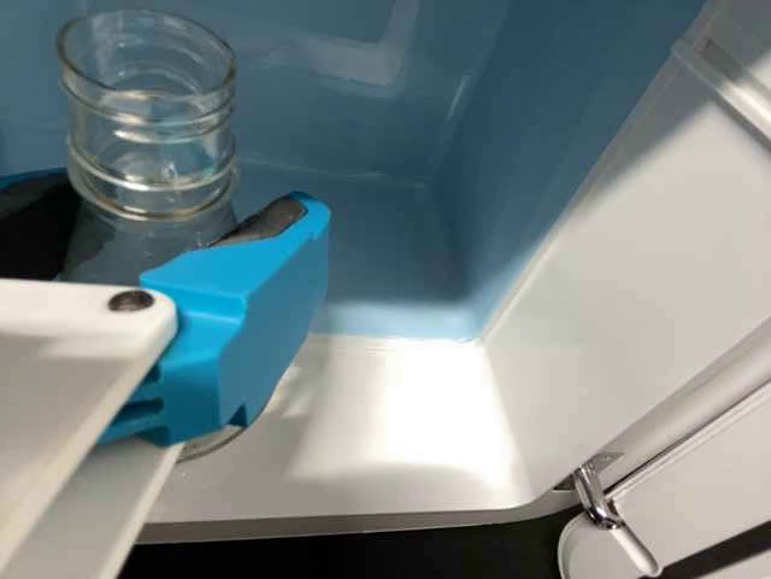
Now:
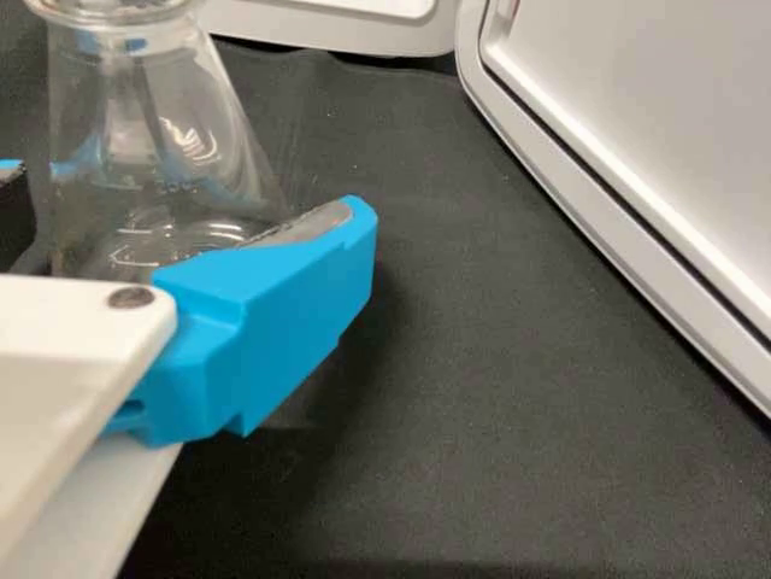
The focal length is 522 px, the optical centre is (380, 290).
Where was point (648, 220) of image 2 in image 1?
out of view
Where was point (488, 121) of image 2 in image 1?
out of view
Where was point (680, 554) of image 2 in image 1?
out of view
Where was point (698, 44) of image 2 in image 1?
out of view
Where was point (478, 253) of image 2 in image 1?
out of view
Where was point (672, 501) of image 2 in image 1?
out of view
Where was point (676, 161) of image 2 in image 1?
out of view
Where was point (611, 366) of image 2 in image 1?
out of view
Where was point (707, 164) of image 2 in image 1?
out of view
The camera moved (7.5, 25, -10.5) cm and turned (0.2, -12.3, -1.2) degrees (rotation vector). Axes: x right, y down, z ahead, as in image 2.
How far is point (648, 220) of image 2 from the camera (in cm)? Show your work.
In image 1: out of view, so can't triangulate
Depth: about 20.1 cm
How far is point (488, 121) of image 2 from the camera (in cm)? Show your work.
In image 1: out of view, so can't triangulate
Depth: about 29.8 cm
